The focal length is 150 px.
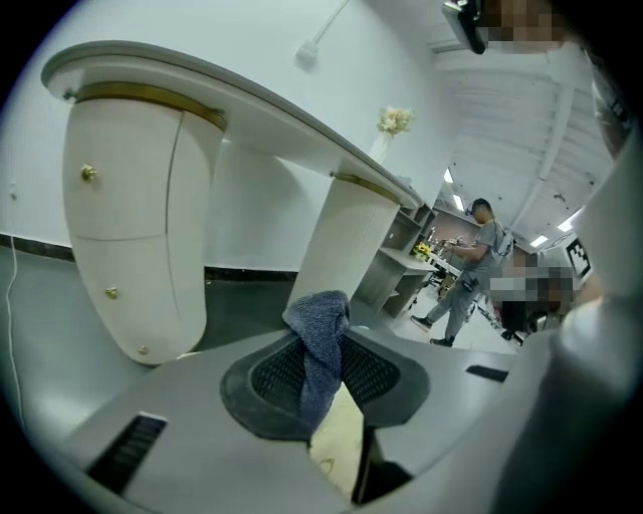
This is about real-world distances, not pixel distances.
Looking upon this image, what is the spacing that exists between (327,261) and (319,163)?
1.162ft

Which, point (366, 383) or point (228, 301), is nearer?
point (366, 383)

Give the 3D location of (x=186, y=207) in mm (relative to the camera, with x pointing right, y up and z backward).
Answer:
(-280, 102, -249)

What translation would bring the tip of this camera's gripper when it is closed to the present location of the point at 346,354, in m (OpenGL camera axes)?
(0.009, -0.013, 0.019)

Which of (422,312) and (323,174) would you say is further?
(422,312)

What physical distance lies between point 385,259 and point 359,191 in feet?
2.721

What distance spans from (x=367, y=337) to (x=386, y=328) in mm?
1126

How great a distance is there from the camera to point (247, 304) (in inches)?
29.33

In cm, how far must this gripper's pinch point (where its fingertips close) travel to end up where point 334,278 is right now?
47.7

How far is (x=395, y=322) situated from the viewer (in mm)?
1567

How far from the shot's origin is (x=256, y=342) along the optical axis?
7.7cm

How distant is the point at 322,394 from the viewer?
91 millimetres

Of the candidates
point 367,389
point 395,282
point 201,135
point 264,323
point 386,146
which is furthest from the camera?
point 395,282

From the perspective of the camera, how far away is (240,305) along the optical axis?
719 mm

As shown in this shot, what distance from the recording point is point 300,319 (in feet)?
0.307

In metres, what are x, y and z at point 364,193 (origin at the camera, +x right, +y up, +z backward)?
(0.142, 0.204, -0.461)

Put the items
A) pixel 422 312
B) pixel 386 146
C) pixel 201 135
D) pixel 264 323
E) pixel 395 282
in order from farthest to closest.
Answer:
pixel 422 312
pixel 395 282
pixel 264 323
pixel 386 146
pixel 201 135

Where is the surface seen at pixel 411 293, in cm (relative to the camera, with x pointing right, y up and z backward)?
(100.8, -41.9, -150.9)

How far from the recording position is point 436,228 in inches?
185.80

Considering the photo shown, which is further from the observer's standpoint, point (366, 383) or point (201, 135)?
point (201, 135)

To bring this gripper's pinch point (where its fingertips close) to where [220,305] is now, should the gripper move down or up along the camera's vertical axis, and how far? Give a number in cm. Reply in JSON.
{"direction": "down", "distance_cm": 19.7}

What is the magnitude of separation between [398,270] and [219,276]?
3.943 ft

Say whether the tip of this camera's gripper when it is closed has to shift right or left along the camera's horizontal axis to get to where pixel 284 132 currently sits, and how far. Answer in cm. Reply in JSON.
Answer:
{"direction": "left", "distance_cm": 8.1}

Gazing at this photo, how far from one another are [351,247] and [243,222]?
561 millimetres

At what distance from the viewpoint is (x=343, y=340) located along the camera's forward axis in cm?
9.3

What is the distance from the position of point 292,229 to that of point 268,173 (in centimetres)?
34.5

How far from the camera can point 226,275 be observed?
0.810 meters
